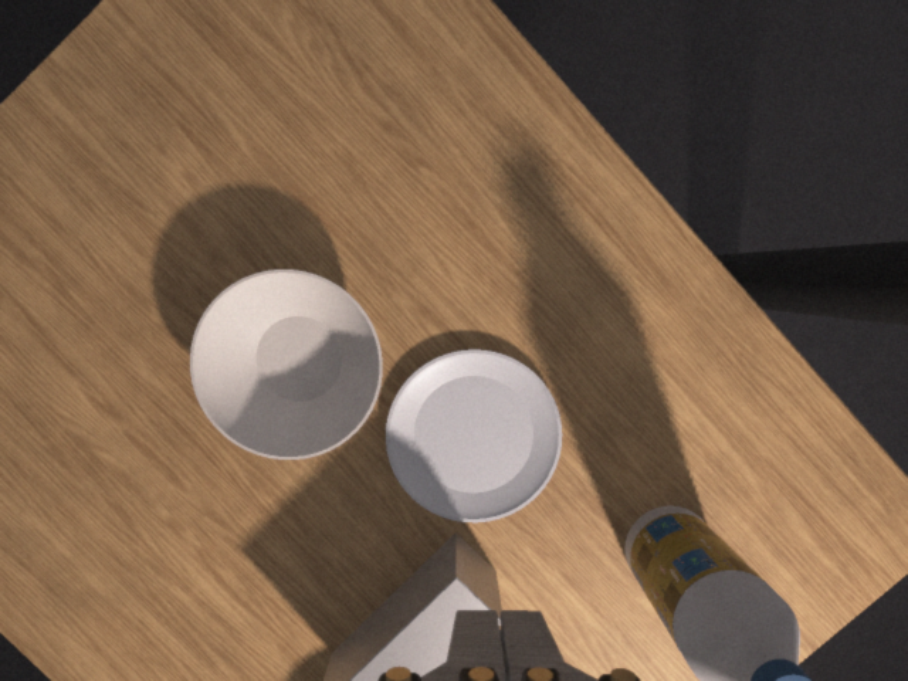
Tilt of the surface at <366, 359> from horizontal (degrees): 49
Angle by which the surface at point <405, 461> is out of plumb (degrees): 69
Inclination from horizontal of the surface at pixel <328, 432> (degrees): 51
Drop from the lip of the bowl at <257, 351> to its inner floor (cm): 3.7
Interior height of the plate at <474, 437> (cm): 0.7
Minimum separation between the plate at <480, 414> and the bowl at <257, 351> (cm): 2.5
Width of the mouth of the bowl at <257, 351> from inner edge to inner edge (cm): 12.8
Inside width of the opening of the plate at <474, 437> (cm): 12.6
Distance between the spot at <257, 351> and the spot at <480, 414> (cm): 17.3
